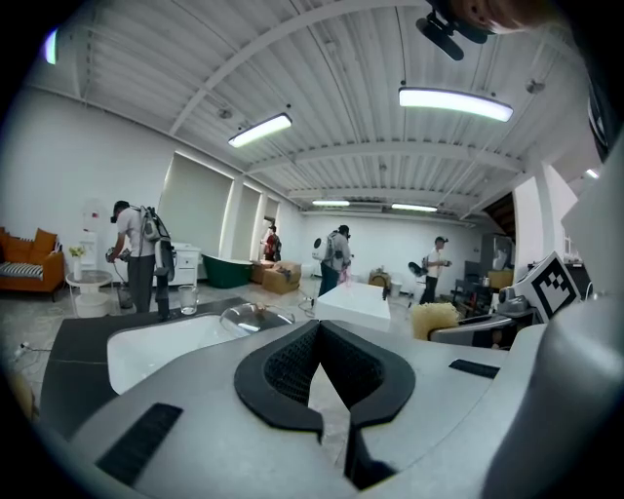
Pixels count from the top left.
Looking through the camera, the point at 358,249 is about 16.3 feet away.
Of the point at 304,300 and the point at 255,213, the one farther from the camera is the point at 255,213.
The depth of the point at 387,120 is 4.8 feet.
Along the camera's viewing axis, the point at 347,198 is 15.0 feet out.
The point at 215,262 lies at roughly 8.1 feet from the camera.
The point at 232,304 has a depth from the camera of 2.1 feet.
